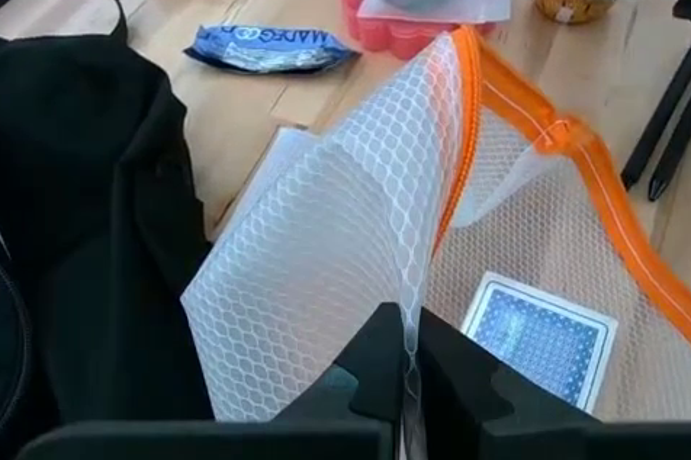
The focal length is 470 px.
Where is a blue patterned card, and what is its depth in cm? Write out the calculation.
Location: (537, 338)
Edges: (468, 311), (604, 367)
Size in pixels = sqrt((604 - 468)**2 + (367 - 311)**2) = 147 px
Real size ~ 7.0 cm
Distance from the camera = focal length * real size / size in pixels = 470 * 7.0 / 147 = 22.4 cm
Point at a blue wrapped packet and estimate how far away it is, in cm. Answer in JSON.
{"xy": [269, 44], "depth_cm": 36.0}
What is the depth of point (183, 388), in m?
0.204
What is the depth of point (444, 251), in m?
0.268
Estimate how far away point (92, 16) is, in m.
0.420
